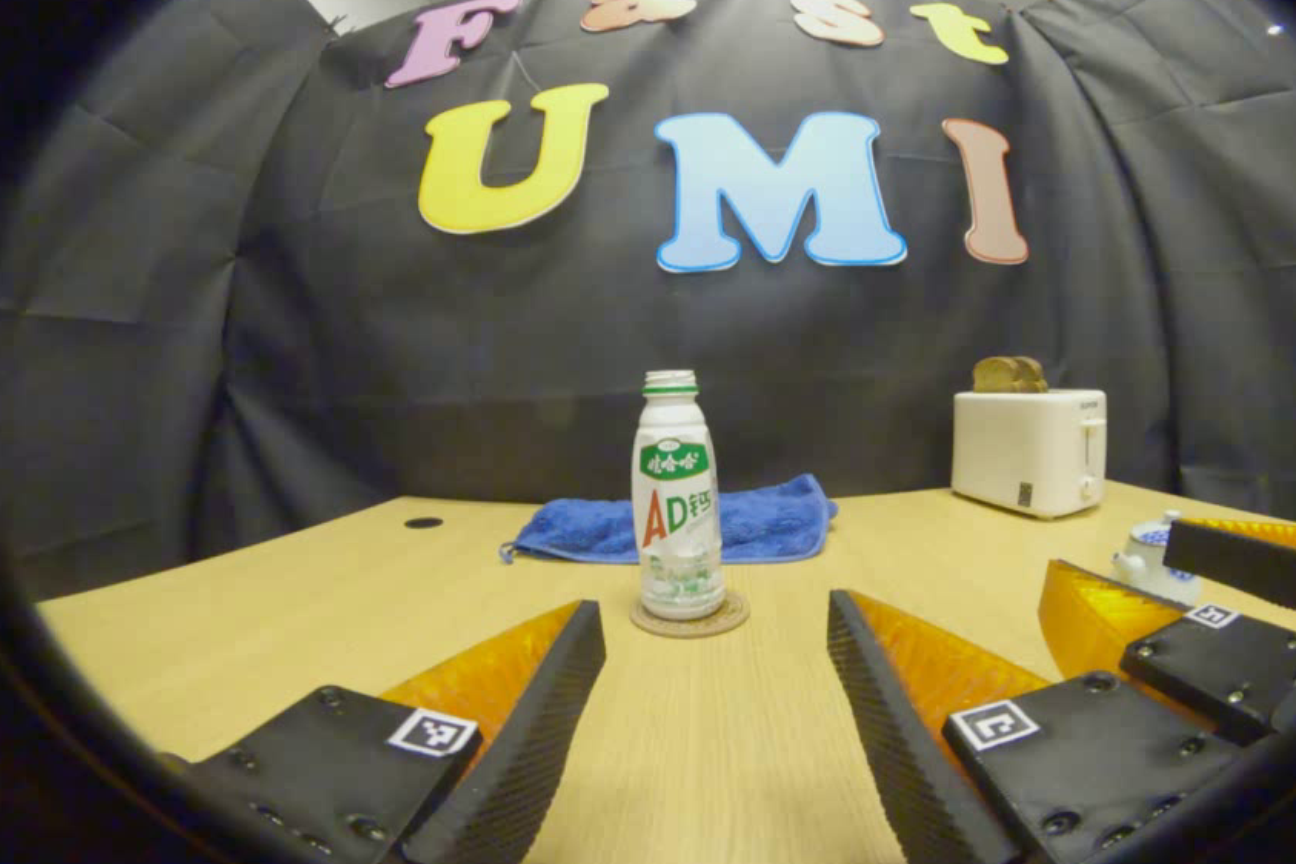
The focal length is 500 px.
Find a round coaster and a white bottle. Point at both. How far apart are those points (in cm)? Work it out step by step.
Round coaster: at (701, 628), depth ≈ 33.6 cm
White bottle: at (680, 498), depth ≈ 33.9 cm
Difference across the image ≈ 11.8 cm
Depth difference = 33.9 − 33.6 = 0.3 cm
Distance = √(difference across the image² + depth difference²) = √(11.8² + 0.3²) = 11.8 cm
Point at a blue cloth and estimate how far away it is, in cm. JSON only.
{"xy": [746, 523], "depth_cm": 53.8}
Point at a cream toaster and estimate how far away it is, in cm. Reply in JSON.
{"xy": [1032, 448], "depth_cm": 52.6}
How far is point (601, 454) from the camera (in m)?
0.708
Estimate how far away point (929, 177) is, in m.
0.701
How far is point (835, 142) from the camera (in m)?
0.680
